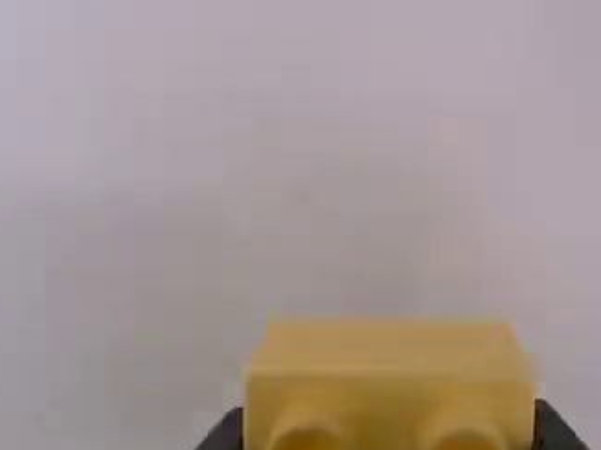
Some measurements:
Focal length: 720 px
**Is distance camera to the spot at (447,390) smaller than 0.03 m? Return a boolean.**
False

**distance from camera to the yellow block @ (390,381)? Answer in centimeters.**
7.8

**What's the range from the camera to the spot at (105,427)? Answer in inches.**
6.6

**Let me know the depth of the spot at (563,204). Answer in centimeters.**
15.6

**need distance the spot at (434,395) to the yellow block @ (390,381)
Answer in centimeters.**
0.5

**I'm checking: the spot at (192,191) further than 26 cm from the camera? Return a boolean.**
False

